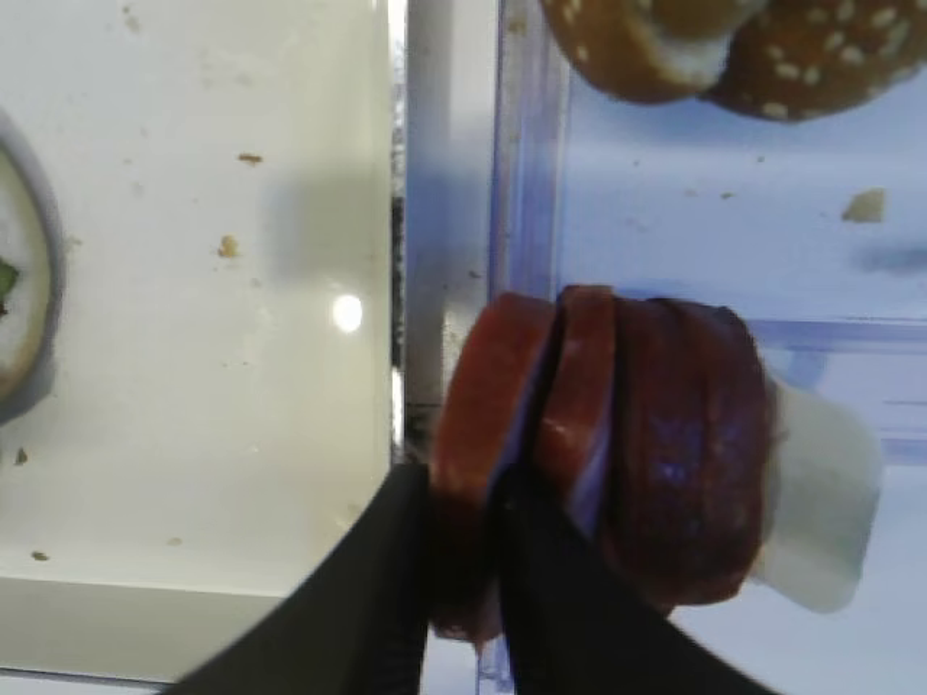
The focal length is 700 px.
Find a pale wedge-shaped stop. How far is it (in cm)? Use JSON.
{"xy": [819, 494], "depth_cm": 12.8}
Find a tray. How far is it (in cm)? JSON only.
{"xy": [175, 364], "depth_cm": 17.7}
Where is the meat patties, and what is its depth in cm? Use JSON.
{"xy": [664, 451], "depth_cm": 11.6}
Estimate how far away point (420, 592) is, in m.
0.102
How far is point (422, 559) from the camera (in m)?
0.102
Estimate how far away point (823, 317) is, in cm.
16.6
